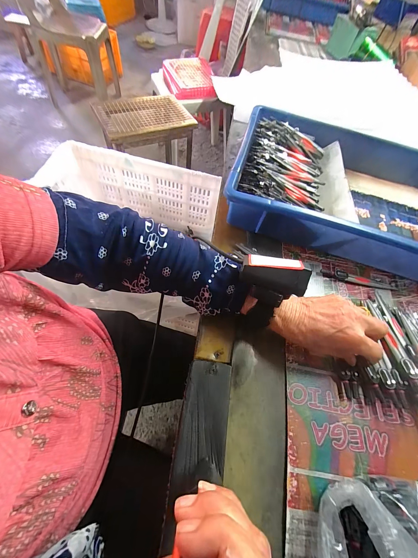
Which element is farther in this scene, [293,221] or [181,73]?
[181,73]

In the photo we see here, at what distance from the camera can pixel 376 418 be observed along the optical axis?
0.264 metres

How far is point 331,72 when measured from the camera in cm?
67.5

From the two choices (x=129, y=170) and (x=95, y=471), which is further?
(x=129, y=170)

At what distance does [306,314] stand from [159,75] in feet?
4.807

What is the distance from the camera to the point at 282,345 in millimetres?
289

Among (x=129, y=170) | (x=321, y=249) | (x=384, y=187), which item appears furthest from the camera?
(x=129, y=170)

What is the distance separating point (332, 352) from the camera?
249mm

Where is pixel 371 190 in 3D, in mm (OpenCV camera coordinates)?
(352, -192, 473)

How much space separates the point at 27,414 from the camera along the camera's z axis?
0.629 feet

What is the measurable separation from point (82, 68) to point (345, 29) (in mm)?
1779

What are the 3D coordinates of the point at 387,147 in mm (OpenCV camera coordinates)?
(357, -263, 435)

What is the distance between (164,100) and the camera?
0.868m

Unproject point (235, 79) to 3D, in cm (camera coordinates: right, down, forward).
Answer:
(7.8, -59.5, 65.0)

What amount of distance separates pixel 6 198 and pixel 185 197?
0.570 meters

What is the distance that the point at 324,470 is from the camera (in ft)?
0.767

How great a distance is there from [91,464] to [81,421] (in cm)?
6.1

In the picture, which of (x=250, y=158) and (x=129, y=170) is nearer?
(x=250, y=158)

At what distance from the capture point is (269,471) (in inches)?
8.97

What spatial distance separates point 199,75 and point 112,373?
1.337m

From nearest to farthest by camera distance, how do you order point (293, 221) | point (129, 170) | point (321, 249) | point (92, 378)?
point (92, 378)
point (293, 221)
point (321, 249)
point (129, 170)

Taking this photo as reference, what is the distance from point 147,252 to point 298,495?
0.296 meters

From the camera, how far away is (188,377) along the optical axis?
25.4 centimetres
